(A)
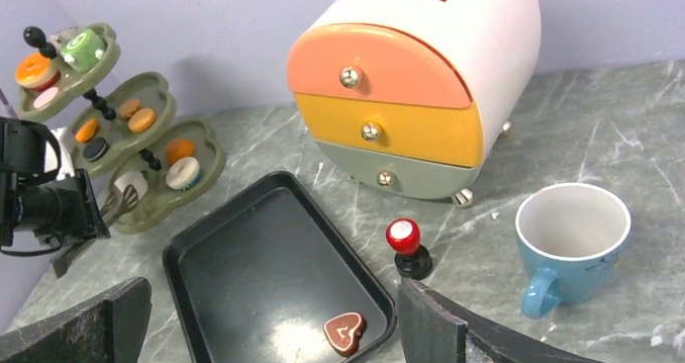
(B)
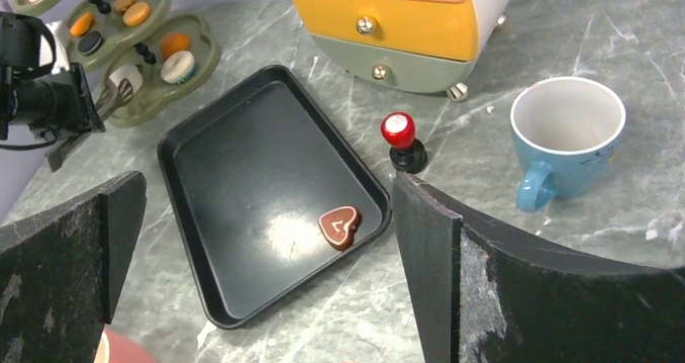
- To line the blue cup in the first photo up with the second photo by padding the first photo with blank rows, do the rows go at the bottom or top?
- Bottom
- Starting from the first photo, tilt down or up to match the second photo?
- Down
